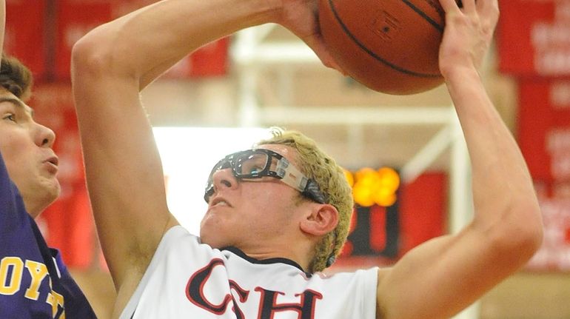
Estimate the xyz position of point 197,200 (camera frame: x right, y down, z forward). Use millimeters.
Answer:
(-589, 278, 10448)

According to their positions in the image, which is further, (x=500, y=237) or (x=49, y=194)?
(x=49, y=194)

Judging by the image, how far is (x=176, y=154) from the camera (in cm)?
1061

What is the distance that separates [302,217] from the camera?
397 cm

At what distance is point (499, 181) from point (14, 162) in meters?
1.28

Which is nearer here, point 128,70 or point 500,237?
point 500,237

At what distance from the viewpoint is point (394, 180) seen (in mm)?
11799

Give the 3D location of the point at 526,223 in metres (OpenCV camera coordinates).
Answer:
(0.48, 0.13, 3.10)

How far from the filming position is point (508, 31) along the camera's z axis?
972cm

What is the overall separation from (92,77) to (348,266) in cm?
954

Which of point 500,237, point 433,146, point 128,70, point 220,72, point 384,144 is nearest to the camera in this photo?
point 500,237

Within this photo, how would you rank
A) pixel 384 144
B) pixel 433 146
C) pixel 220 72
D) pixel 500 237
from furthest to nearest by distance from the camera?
1. pixel 384 144
2. pixel 433 146
3. pixel 220 72
4. pixel 500 237

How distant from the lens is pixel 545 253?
10.8 metres

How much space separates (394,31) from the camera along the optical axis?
3.65 meters

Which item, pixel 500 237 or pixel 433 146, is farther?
pixel 433 146

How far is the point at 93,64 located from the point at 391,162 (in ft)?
43.8

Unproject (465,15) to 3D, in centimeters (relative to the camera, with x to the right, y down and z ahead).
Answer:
(41, -33, 352)

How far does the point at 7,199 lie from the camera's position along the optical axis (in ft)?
11.2

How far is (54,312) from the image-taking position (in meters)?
3.53

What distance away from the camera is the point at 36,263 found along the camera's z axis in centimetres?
352

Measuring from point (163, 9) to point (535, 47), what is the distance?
615cm

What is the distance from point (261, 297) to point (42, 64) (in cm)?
705

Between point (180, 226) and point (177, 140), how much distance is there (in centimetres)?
684
